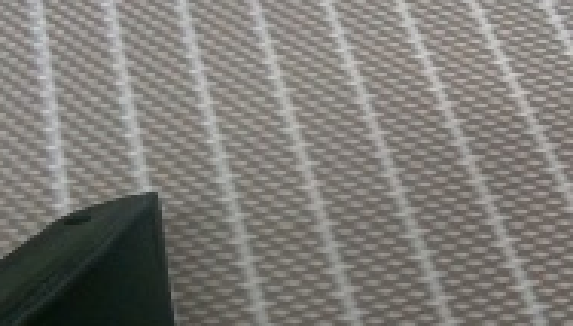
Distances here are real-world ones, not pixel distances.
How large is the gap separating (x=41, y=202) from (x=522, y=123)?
7.9 cm

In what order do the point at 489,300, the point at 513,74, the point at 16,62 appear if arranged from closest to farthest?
the point at 489,300 → the point at 513,74 → the point at 16,62

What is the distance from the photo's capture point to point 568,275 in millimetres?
86

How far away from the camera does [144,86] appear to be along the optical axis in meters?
0.126

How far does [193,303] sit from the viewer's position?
9.9 cm

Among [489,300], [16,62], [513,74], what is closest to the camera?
[489,300]

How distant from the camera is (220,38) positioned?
0.421 feet

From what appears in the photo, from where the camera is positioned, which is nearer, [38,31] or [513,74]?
[513,74]

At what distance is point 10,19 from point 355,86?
68mm

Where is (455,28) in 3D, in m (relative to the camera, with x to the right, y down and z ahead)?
(0.031, -0.025, 0.120)

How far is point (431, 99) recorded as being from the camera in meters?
0.114

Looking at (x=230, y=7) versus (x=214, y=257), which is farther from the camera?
(x=230, y=7)

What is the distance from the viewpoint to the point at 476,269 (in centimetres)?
9.8

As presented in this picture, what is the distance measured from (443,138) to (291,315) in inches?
1.52

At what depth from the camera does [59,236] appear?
8.2 centimetres

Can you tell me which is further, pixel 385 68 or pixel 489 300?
pixel 385 68

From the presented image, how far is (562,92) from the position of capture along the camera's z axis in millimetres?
110

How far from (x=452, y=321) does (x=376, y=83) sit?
1.76 inches

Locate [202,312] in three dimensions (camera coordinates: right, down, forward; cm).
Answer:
(-1.1, 2.2, 9.8)

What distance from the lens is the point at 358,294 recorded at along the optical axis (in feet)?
0.330

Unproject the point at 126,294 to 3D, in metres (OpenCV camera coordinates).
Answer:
(-0.018, 0.015, 0.081)

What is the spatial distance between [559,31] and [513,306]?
0.055 m
